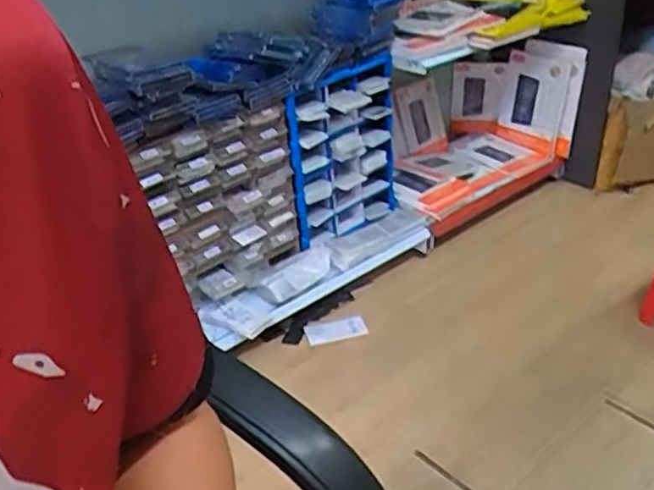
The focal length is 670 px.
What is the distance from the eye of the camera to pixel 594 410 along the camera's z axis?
4.691 ft

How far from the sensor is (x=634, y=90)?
2155 millimetres

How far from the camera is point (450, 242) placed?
6.616 feet

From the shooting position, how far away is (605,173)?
2.198m

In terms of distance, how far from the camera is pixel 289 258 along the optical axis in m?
1.782

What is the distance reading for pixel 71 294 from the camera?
246mm

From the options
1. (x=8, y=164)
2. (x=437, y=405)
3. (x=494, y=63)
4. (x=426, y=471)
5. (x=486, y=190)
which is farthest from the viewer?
(x=494, y=63)

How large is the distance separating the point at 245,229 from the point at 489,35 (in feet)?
2.645

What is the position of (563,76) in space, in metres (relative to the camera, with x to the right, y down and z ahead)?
(0.762, -0.543, 2.159)

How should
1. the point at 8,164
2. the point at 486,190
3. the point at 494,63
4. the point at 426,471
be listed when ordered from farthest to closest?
the point at 494,63 > the point at 486,190 > the point at 426,471 > the point at 8,164

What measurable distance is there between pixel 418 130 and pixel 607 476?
1334 millimetres

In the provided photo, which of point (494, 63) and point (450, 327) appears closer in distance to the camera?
point (450, 327)

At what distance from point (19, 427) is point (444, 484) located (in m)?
1.194

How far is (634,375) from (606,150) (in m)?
0.969

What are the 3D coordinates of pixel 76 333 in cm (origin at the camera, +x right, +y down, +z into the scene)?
(-9.3, 3.3, 24.9)

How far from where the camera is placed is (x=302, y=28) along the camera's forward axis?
75.10 inches

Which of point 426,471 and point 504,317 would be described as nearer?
point 426,471

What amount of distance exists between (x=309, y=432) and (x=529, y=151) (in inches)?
75.15

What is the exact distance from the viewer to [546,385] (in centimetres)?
150.0

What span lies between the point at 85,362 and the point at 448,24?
1811 millimetres

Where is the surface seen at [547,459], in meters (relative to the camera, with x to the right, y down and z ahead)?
(0.436, 0.425, 1.323)

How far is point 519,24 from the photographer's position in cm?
205.0

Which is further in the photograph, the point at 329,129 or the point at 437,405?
the point at 329,129
